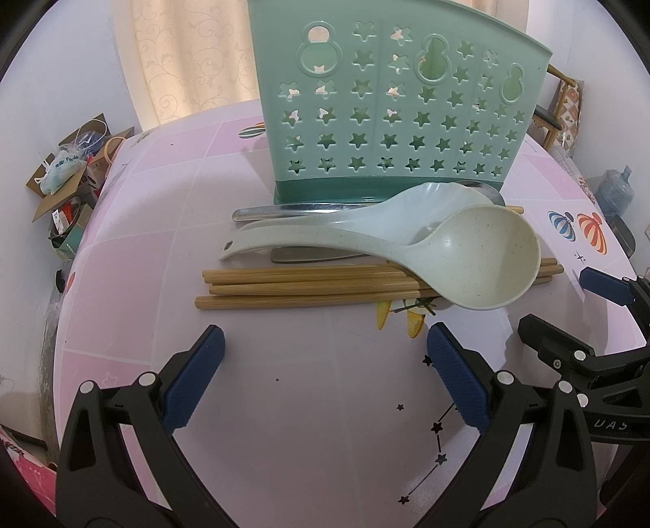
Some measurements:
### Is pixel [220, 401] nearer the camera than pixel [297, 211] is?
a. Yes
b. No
a. Yes

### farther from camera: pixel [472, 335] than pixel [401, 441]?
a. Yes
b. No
a. Yes

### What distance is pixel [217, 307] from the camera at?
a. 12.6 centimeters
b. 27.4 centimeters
a. 12.6 centimeters

